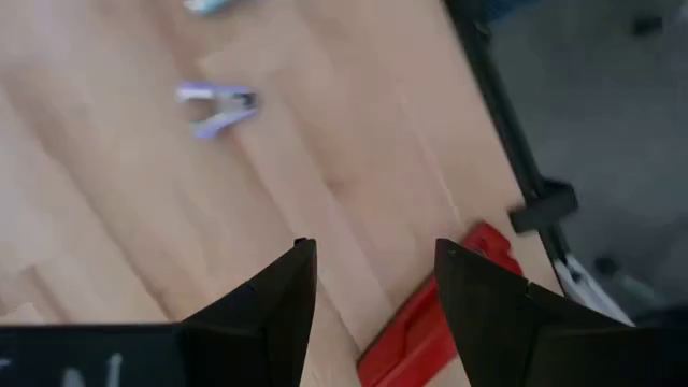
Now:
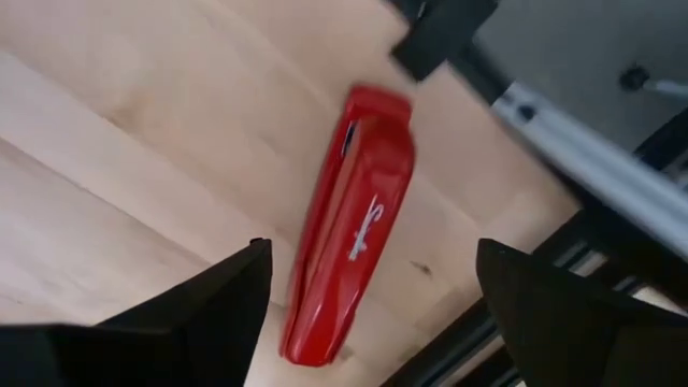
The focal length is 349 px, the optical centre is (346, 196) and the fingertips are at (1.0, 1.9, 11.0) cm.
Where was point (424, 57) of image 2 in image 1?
[527, 222]
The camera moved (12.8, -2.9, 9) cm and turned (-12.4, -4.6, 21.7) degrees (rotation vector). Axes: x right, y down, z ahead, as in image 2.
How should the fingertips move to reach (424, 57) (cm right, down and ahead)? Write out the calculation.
In image 1: (527, 222)
Lens distortion: small
With the camera's turn undone = (527, 222) rotated by (12.4, 4.6, -21.7) degrees = (551, 67)
Disparity in x = 551 − 424 = 127 px
Pixels from centre = 551 − 346 = 205 px
Depth = (focal length × move right − pixels from centre × move ahead) ÷ disparity = (349 × 12.8 − 205 × 9) ÷ 127 = (4467.2 − 1845) ÷ 127 = 2622.2 ÷ 127 = 20.6 cm
Right of the camera = (x − centre x) × depth ÷ focal length = (424 − 346) × 20.6 ÷ 349 = 4.6 cm
Down from the camera = (y − centre y) × depth ÷ focal length = (57 − 196) × 20.6 ÷ 349 = -8.2 cm
Offset = (right, down, depth) − fingertips = (4.6, -8.2, 20.6) − (1.0, 1.9, 11.0) = (3.6, -10.1, 9.6) cm
Between the fingers? no
